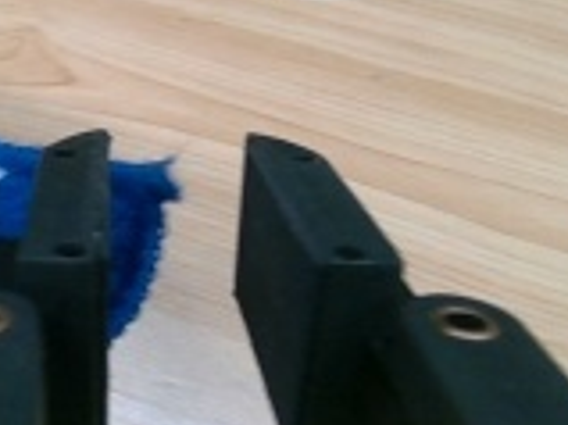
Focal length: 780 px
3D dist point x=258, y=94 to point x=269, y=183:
12.5 cm
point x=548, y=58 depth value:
24.1 cm
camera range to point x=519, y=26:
24.9 cm
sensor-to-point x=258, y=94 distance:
21.3 cm
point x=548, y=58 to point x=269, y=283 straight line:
17.6 cm
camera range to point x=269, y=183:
9.2 cm
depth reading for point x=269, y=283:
9.1 cm
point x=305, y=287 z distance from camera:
8.0 cm
